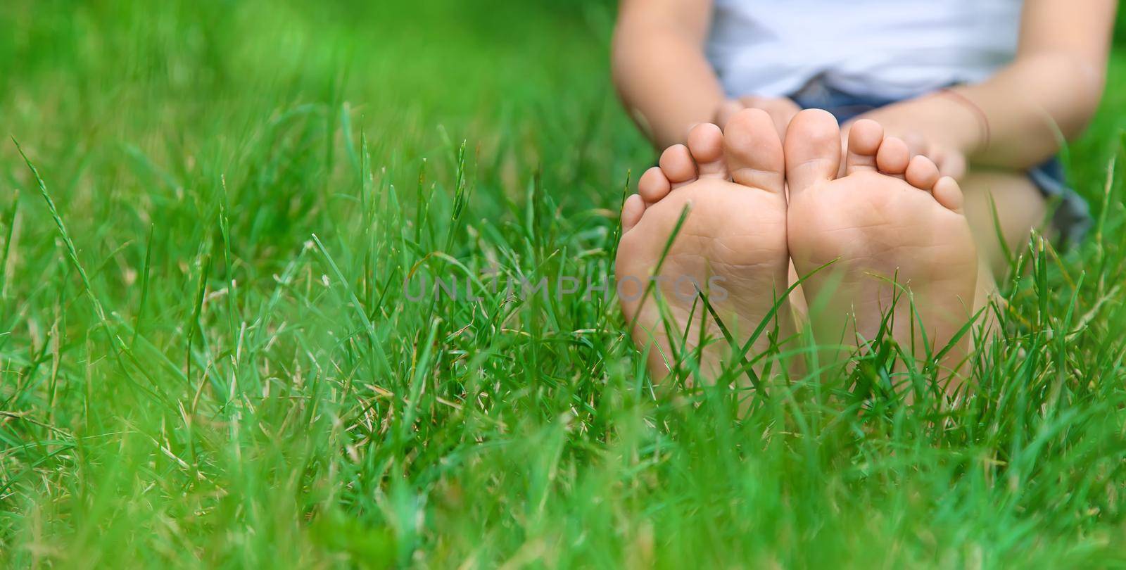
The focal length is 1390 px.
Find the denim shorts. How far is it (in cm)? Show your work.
Position in the image: (1039, 176)
Endpoints: (806, 86), (1090, 217)
Apparent span = sqrt((1090 - 806)^2 + (217 - 86)^2) = 313 px
Real span ≈ 15.0 cm
Distance from the camera = focal length * real span / apparent span = 1390 * 15.0 / 313 = 66.6 cm
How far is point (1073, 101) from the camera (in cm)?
61.3
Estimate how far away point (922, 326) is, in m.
0.50
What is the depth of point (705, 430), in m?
0.47
